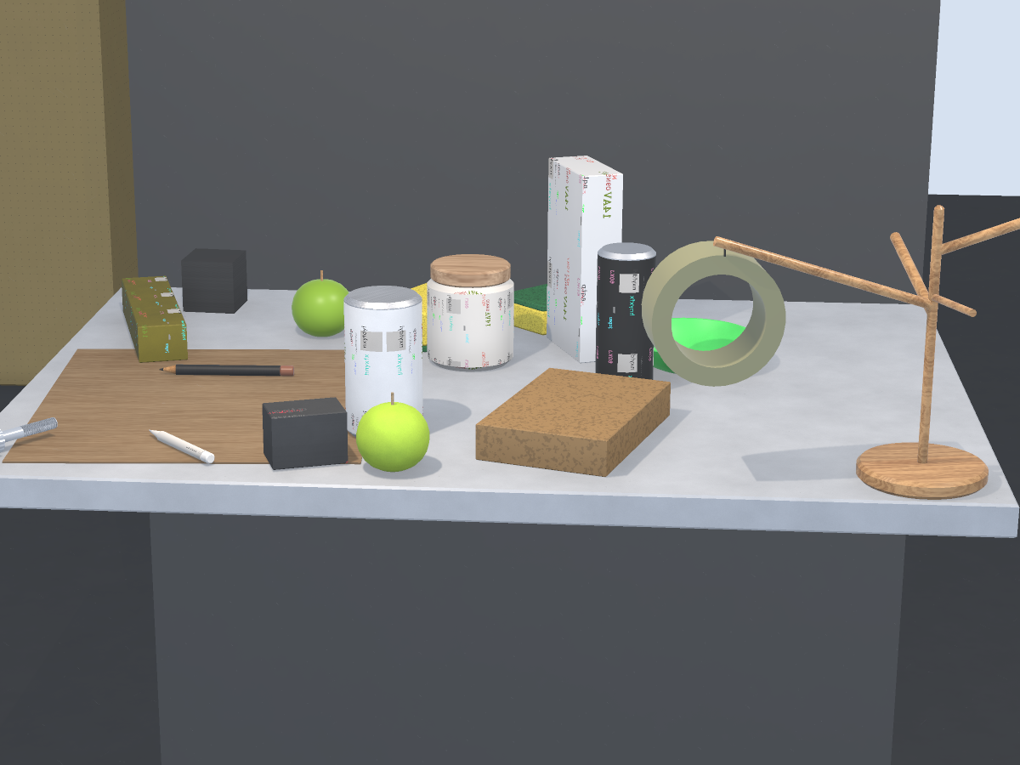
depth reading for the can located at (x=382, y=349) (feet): 6
